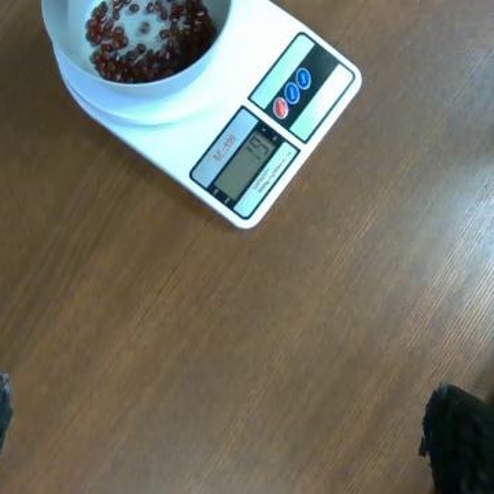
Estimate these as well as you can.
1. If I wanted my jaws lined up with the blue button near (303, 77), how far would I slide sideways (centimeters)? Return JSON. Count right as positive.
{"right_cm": 6.0}
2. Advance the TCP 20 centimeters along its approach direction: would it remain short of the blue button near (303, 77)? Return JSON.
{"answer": true}
